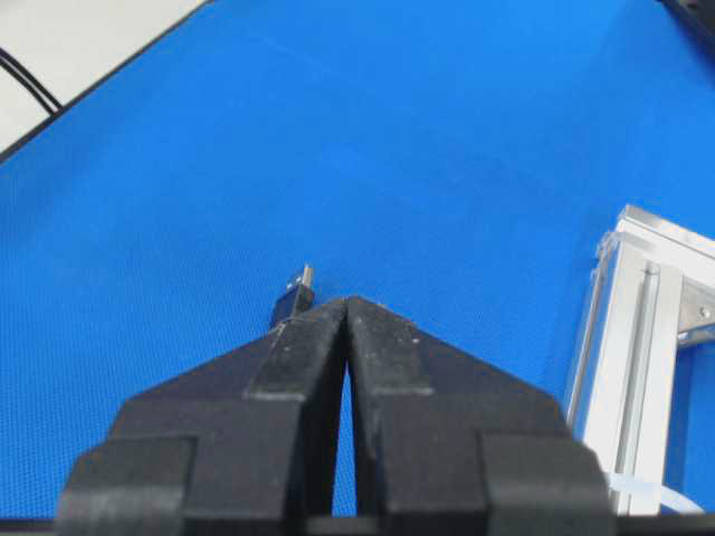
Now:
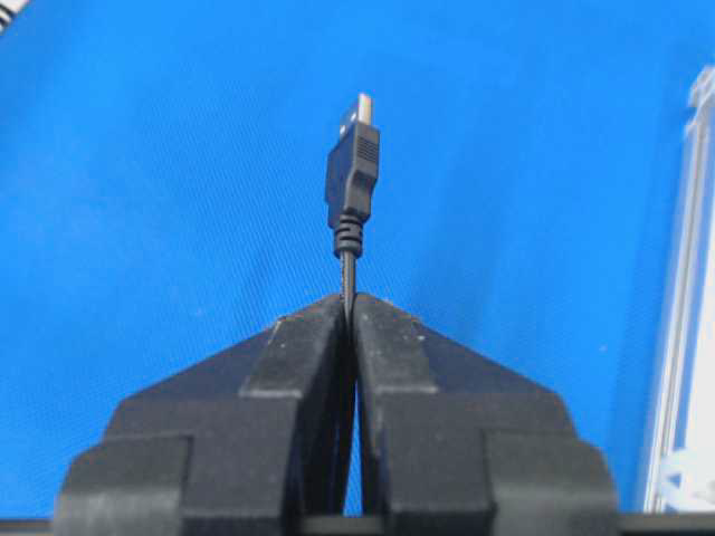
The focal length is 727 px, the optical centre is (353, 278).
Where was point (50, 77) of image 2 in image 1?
[88, 166]
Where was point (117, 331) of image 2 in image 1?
[116, 370]
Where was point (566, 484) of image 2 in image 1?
on the gripper
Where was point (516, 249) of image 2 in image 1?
hidden
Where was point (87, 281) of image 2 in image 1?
[97, 328]
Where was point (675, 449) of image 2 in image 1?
hidden
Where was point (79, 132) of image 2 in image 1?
[106, 211]
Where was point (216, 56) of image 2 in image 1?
[226, 170]
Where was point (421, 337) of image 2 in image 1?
on the gripper
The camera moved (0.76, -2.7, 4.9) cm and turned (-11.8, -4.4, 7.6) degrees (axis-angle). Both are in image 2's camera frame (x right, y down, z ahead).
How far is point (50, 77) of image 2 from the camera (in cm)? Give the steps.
Same point in image 1: (88, 166)
Lens distortion: small
With the camera's turn undone = (88, 166) rotated by (11.8, 4.4, -7.6) degrees = (116, 45)
Shift in x = 116 - 50 = 66 px
Pixels from centre = 116 - 353 = -237 px
Depth = (focal length * move right - pixels from centre * move ahead) / shift = (727 * 0.76 - (-237) * 4.9) / 66 = (552.52 - (-1161.3)) / 66 = 1713.82 / 66 = 26.0 cm
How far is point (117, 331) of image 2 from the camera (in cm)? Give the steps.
Same point in image 1: (116, 370)
Lens distortion: small
With the camera's turn undone = (116, 370) rotated by (11.8, 4.4, -7.6) degrees = (182, 246)
Shift in y = 246 - 331 = -85 px
Pixels from centre = 246 - 278 = -32 px
Depth = (focal length * move down - pixels from centre * move ahead) / shift = (727 * (-2.7) - (-32) * 4.9) / (-85) = (-1962.9 - (-156.8)) / (-85) = -1806.1 / (-85) = 21.2 cm
